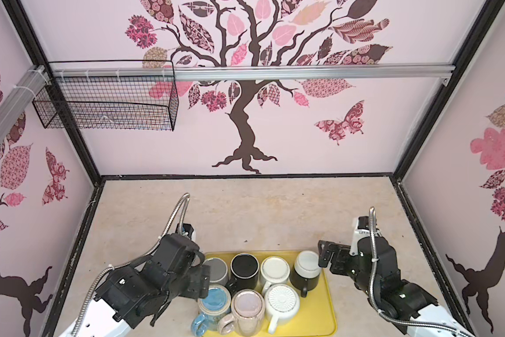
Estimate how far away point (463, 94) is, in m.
0.954
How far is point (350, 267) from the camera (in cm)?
70.3
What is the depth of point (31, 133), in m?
0.840
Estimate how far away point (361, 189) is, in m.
1.210
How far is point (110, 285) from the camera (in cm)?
48.3
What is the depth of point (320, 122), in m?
1.128
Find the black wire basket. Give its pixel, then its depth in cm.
(75, 93), 96.6 cm
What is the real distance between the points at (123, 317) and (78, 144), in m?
0.841
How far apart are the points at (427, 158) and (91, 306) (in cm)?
118.1
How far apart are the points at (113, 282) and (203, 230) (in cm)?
60.7
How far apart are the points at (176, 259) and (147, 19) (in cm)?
67.7
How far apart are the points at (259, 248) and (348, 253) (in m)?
0.351
